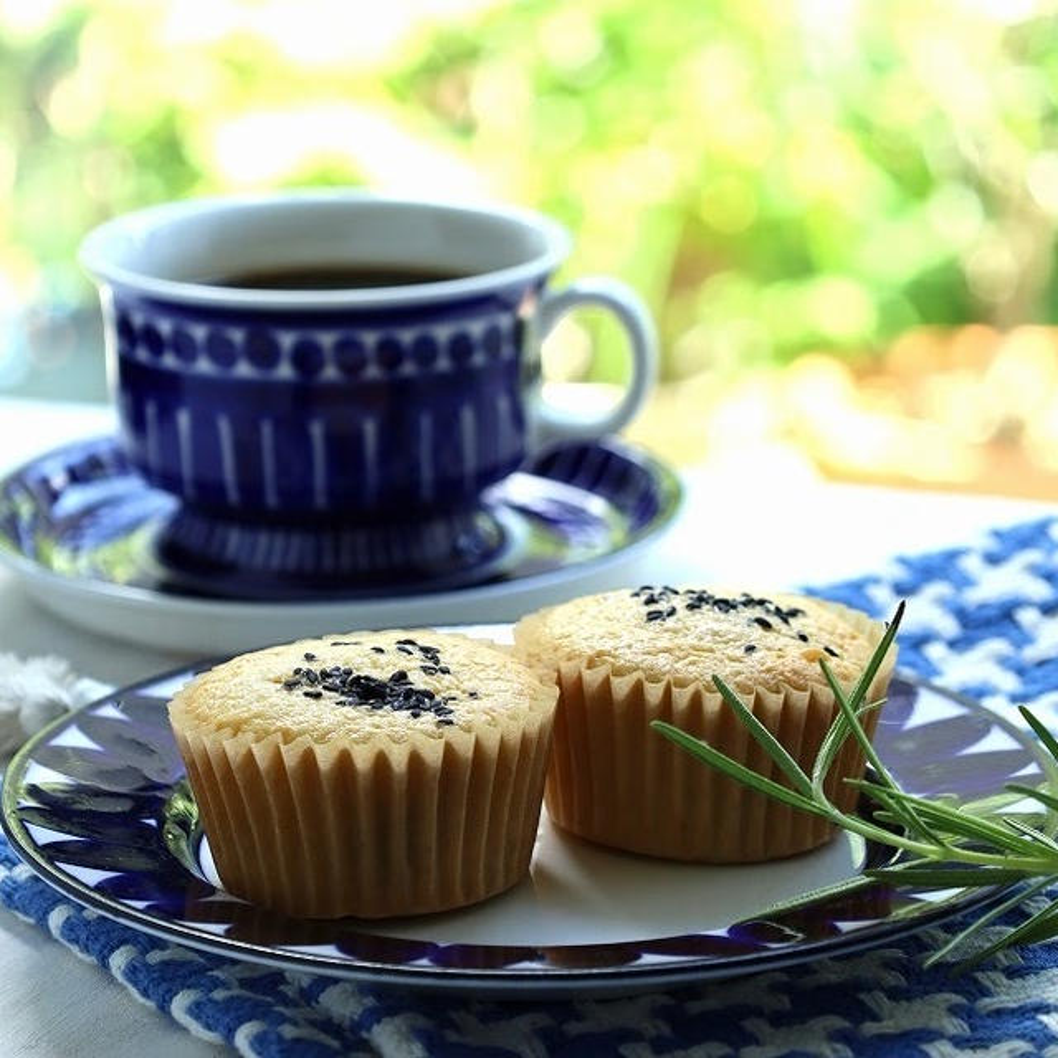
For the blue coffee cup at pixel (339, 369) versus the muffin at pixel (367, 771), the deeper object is the blue coffee cup.
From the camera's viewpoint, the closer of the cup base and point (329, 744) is point (329, 744).
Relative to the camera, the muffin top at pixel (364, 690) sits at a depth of 49.5 cm.
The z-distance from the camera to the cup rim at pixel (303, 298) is 59.4 cm.
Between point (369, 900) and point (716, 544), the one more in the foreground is point (369, 900).
